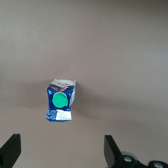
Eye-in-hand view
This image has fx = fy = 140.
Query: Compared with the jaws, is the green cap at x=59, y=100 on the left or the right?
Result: left
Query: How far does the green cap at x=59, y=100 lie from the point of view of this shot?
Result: 0.301 m
